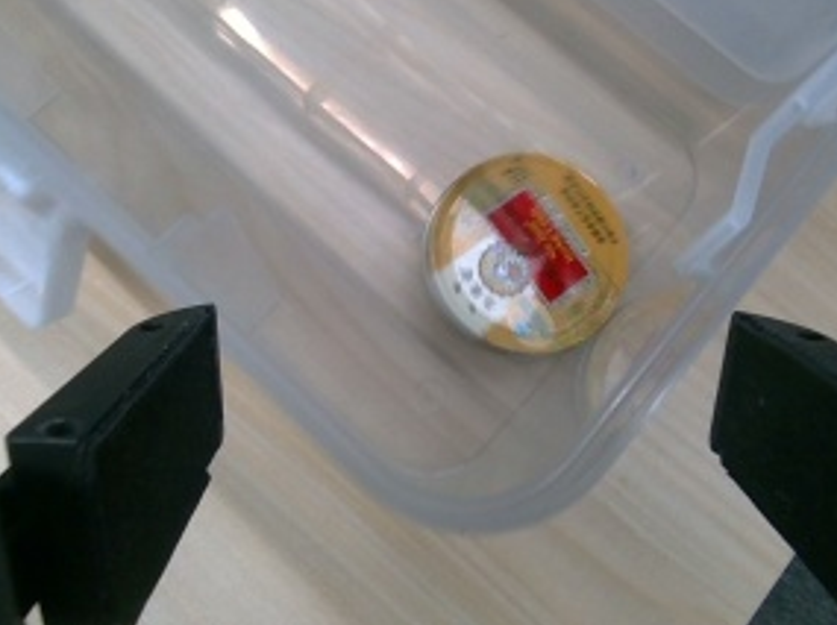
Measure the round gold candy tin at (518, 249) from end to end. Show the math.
Real size ≈ 6.7 cm
Edges: (436, 208), (617, 299)
Size in the image = sqrt((617 - 436)^2 + (299 - 208)^2) = 203 px
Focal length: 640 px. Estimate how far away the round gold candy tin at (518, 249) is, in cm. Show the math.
Depth = focal length * real size / size in the image = 640 * 6.7 / 203 = 21.1 cm
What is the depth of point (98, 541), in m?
0.065
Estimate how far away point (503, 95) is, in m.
0.261
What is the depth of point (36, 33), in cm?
25.5
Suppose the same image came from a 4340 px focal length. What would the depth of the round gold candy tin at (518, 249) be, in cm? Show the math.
Depth = focal length * real size / size in the image = 4340 * 6.7 / 203 = 143.2 cm
